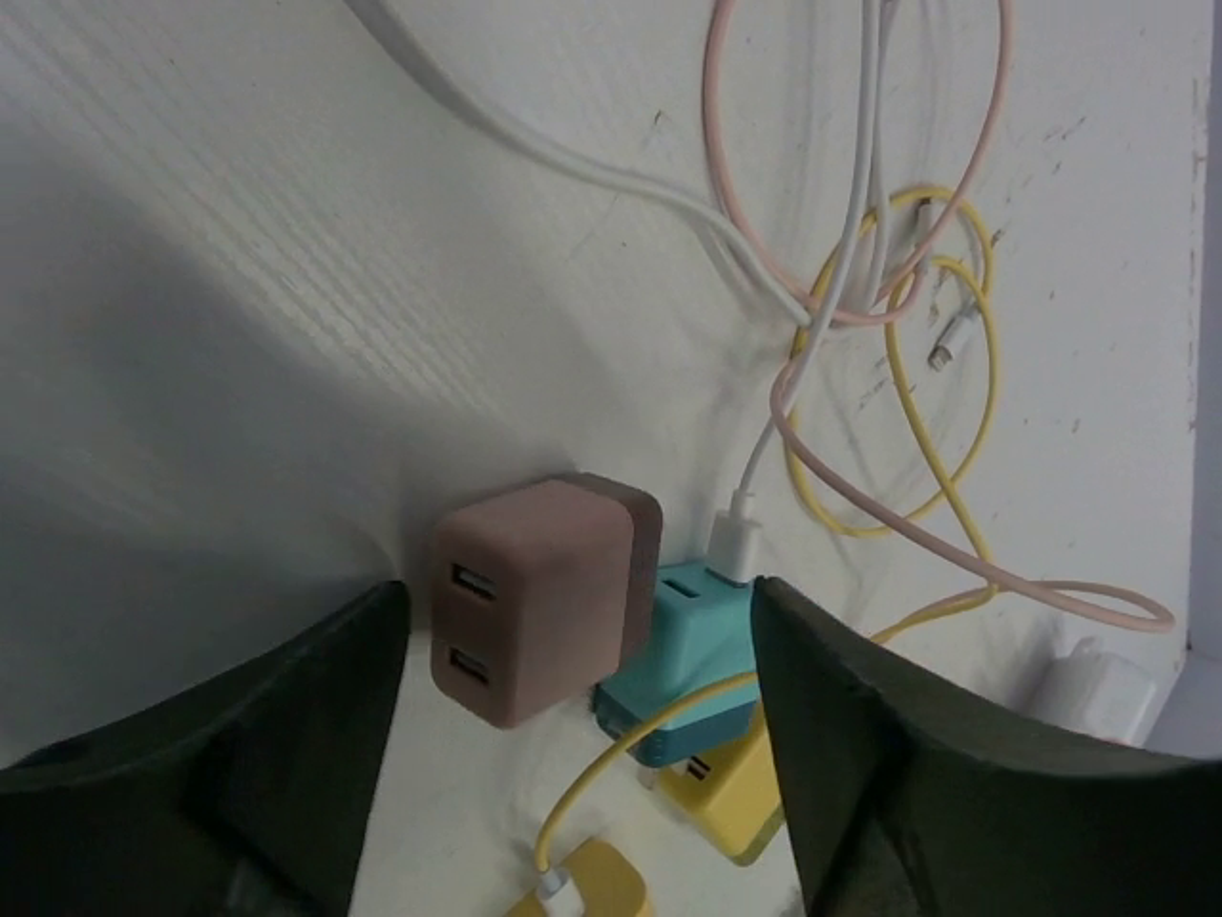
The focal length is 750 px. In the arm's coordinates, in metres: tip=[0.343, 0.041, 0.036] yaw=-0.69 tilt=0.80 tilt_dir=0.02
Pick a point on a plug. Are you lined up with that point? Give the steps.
Plug: at (545, 568)
Where the gripper would land if it went straight down: (582, 587)
Error right in the image ≈ -0.013 m
Error up in the image ≈ 0.011 m
Image right, in the arm's axes = (cos(yaw), sin(yaw)) = (cos(-0.69), sin(-0.69)) = (0.771, -0.637)
Image up, in the arm's axes = (-sin(yaw), cos(yaw)) = (0.637, 0.771)
Move = error right · image right + error up · image up = -0.013 · (0.771, -0.637) + 0.011 · (0.637, 0.771) = (-0.003, 0.017) m
Goal = tip + move = (0.343, 0.041) + (-0.003, 0.017) = (0.340, 0.058) m
Length of the move = √((-0.003)² + 0.017²) = 0.017 m
Lined up (within 0.02 m)? 0.017 < 0.02, so yes
